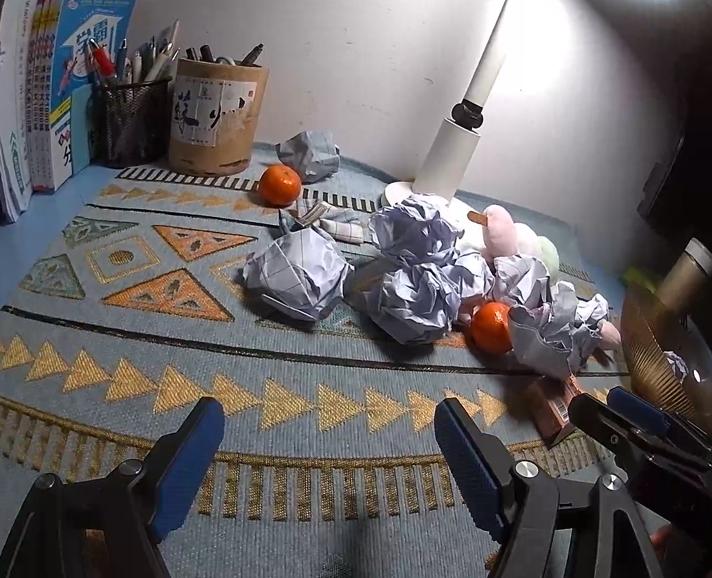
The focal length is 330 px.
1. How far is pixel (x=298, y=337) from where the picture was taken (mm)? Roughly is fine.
186 millimeters
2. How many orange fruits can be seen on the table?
There are two orange fruits.
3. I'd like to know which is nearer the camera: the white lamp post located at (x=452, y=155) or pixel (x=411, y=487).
pixel (x=411, y=487)
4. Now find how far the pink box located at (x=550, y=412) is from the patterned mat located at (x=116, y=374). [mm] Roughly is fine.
261 millimeters
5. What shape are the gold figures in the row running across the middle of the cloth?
They are triangles.
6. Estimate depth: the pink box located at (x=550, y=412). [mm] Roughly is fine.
181 millimeters
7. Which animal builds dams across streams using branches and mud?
The beaver
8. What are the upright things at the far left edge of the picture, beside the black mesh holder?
They are books standing upright.
